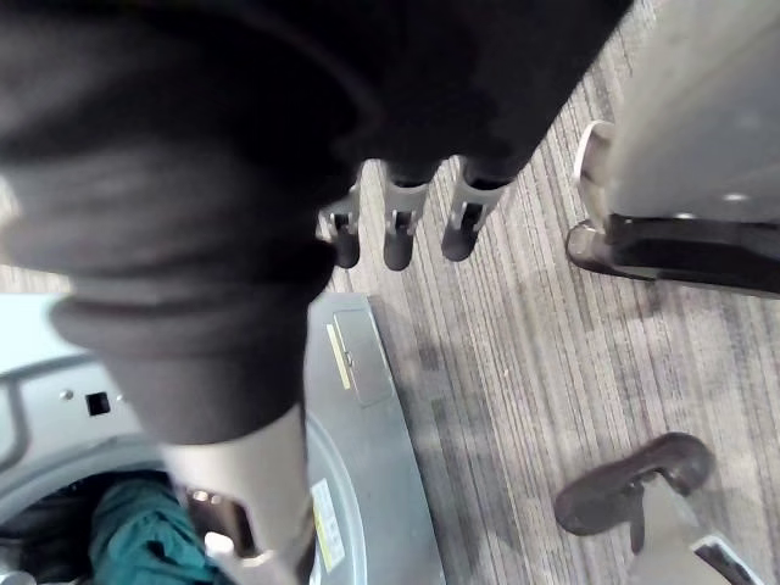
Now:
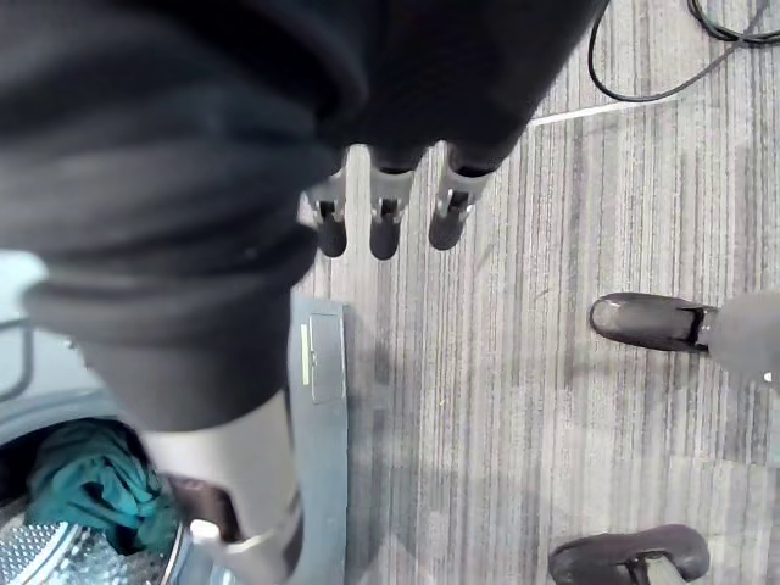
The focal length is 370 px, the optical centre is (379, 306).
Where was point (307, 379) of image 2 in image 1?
[348, 382]
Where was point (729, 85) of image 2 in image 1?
out of view
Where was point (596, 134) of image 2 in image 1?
hidden
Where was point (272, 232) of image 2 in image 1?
on the gripper
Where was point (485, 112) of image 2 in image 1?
on the gripper
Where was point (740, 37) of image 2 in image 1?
out of view
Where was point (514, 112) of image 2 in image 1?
on the gripper
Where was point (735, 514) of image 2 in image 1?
out of view
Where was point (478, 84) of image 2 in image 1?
on the gripper
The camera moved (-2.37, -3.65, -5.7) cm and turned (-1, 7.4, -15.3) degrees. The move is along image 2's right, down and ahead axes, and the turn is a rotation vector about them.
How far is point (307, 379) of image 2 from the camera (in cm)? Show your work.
In image 1: (348, 382)
Lens distortion: small
Without the rotation = (348, 382) rotated by (1, -7.4, 15.3) degrees = (281, 360)
Shift in x = 281 − 307 = -26 px
Pixels from centre = 281 − 379 = -98 px
Depth = (focal length × move right − pixels from centre × move ahead) ÷ shift = (370 × (-2.37) − (-98) × (-5.7)) ÷ (-26) = (-876.9 − 558.6) ÷ (-26) = -1435.5 ÷ (-26) = 55.2 cm
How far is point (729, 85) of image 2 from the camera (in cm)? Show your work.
In image 1: out of view, so can't triangulate
Depth by eye ≈ 46.9 cm
